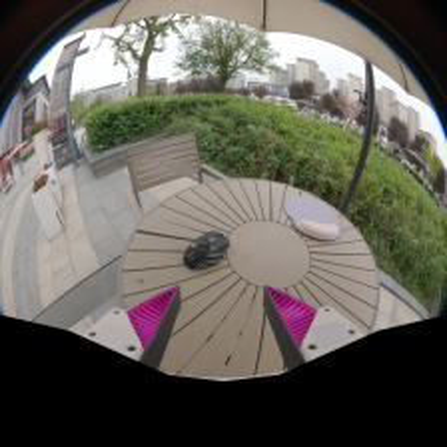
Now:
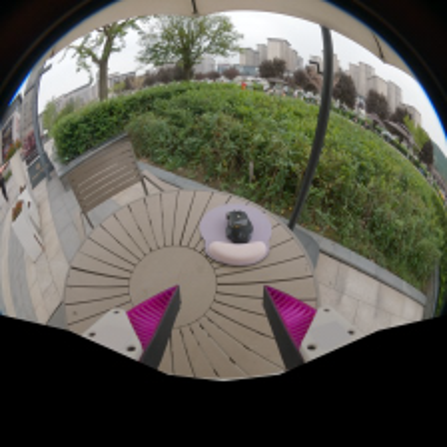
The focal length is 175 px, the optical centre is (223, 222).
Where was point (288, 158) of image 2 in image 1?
[327, 175]
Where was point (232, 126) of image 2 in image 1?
[276, 140]
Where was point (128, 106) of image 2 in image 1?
[169, 108]
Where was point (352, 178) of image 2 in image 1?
[378, 198]
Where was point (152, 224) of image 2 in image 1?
[239, 201]
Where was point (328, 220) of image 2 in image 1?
hidden
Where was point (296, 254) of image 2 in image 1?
[357, 238]
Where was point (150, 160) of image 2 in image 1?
hidden
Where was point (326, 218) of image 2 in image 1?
hidden
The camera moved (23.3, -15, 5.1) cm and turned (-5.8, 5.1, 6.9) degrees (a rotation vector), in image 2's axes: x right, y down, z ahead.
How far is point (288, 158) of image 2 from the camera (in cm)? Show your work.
Match in image 1: (327, 175)
Lens distortion: too large to triangulate
Estimated depth ~ 143.7 cm
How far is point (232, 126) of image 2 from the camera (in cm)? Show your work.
Match in image 1: (276, 140)
Lens distortion: too large to triangulate
Estimated depth ~ 174.2 cm
